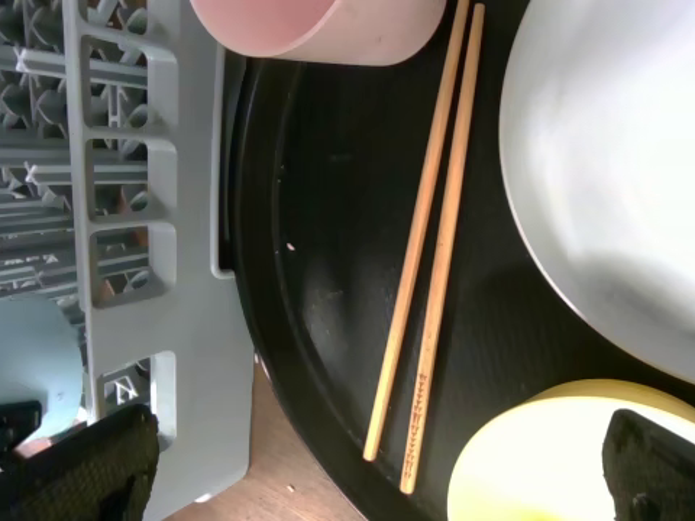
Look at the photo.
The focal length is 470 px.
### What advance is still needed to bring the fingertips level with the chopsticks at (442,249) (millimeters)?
about 129 millimetres

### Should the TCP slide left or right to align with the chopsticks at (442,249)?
right

